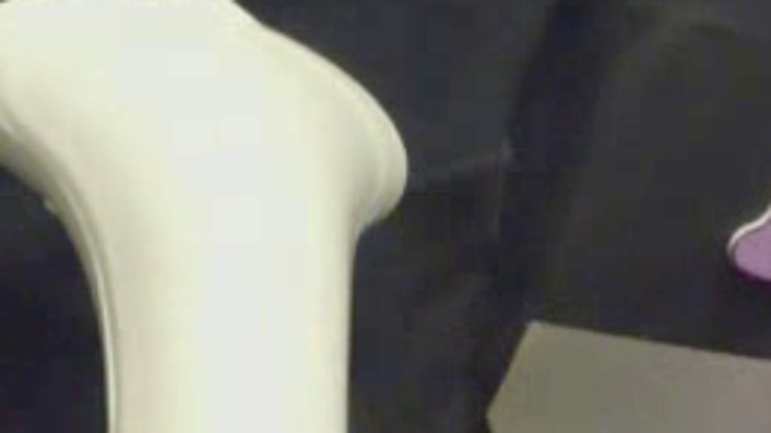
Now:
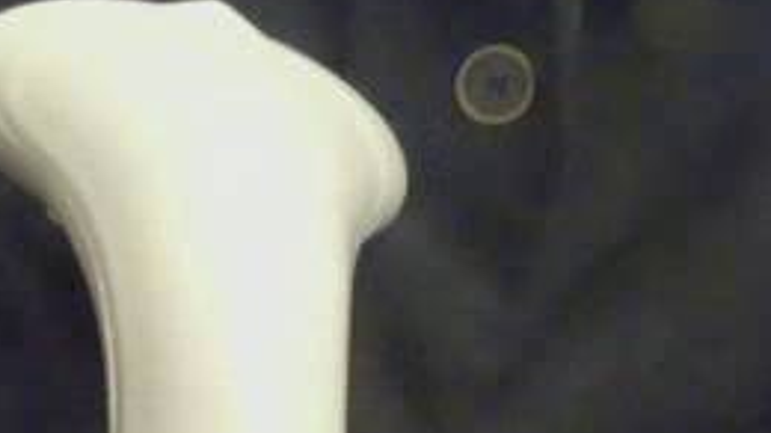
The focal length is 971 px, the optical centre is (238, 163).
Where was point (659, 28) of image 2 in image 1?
out of view
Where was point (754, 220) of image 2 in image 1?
out of view
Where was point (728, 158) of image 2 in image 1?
out of view
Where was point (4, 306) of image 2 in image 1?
out of view
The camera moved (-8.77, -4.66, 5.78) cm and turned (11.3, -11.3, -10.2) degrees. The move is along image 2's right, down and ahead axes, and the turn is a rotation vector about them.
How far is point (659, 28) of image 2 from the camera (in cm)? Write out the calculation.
In image 1: out of view, so can't triangulate
Depth by eye ≈ 23.6 cm
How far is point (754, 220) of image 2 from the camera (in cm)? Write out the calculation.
In image 1: out of view, so can't triangulate
Depth by eye ≈ 22.3 cm
